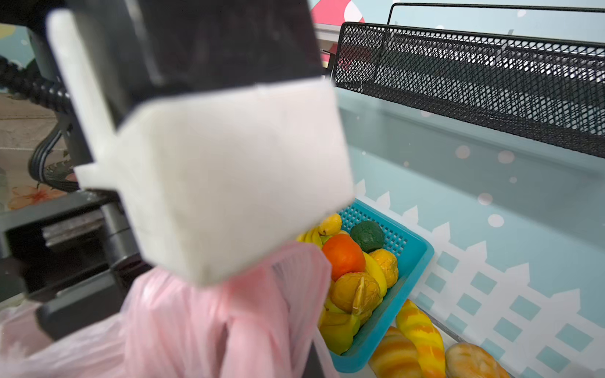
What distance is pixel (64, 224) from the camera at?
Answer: It's roughly 78 mm from the lens.
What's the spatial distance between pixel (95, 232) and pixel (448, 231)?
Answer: 541 mm or so.
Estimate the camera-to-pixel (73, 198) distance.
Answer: That's 81 mm.
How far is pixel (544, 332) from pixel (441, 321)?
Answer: Roughly 149 mm in a straight line.
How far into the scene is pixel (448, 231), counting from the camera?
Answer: 492 mm from the camera.
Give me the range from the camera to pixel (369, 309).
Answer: 392 mm.
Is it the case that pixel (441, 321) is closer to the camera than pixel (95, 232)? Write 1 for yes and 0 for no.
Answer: 0
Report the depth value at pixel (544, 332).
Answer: Maybe 433 mm.
